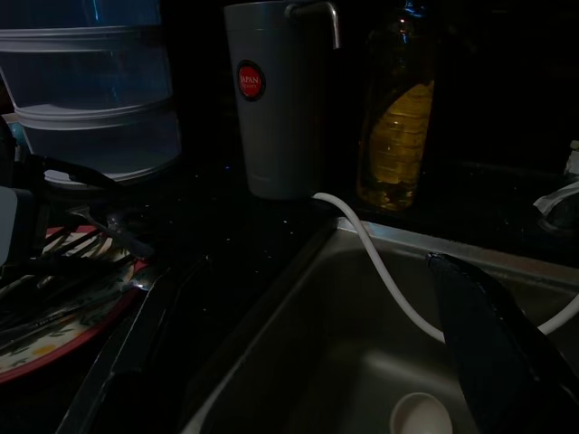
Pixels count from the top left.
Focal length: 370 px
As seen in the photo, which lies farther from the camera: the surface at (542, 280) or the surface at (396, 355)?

The surface at (396, 355) is the more distant one.

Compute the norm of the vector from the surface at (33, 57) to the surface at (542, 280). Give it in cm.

It's about 66 centimeters.

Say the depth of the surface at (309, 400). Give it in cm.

The camera is 44 centimeters from the surface at (309, 400).

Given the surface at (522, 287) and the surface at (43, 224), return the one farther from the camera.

That would be the surface at (522, 287).

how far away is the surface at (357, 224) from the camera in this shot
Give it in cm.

Approximately 45 centimeters.

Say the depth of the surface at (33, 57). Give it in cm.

Looks like 47 centimeters.

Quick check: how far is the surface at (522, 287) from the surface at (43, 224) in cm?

roughly 45 centimeters

